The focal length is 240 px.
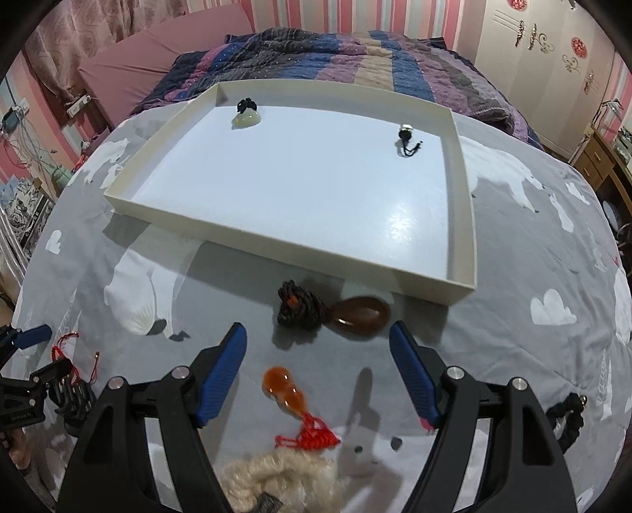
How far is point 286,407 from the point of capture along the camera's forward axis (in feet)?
0.41

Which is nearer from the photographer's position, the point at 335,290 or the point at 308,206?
the point at 335,290

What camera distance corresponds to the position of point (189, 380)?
0.221 ft

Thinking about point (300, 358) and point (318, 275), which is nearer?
point (300, 358)

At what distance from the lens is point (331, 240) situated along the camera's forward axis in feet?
0.58

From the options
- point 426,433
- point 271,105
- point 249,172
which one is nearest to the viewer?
point 426,433

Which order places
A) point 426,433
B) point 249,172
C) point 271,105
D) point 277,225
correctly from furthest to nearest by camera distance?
point 271,105 > point 249,172 > point 277,225 > point 426,433

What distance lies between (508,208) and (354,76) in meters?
0.94

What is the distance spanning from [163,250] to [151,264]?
1.7cm

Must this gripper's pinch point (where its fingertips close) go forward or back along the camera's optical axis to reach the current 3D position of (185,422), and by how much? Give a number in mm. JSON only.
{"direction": "back", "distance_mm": 79}

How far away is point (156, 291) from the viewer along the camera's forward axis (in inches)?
6.35

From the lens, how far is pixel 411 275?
0.419ft

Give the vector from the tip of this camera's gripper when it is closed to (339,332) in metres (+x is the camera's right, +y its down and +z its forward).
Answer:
(0.013, 0.009, 0.017)

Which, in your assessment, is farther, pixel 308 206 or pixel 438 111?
pixel 438 111

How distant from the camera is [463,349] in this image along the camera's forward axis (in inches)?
5.32

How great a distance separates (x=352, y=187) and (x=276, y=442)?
200 millimetres

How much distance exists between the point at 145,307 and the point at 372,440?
0.19 metres

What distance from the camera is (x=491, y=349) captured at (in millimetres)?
133

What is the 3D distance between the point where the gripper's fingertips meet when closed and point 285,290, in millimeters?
30

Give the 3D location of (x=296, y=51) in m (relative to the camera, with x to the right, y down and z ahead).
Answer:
(-0.122, -1.254, 1.060)

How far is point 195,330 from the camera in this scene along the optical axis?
0.15m

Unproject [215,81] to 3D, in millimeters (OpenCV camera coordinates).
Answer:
(-497, -882, 890)

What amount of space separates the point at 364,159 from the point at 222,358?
20.7 cm

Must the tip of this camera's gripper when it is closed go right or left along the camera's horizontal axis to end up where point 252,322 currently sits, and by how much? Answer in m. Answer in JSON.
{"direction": "left", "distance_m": 0.043}

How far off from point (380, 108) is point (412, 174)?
113 millimetres

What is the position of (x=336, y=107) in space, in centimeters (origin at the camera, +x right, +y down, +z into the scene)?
(2.6, -18.9, 26.2)

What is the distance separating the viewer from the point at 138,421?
5.6 centimetres
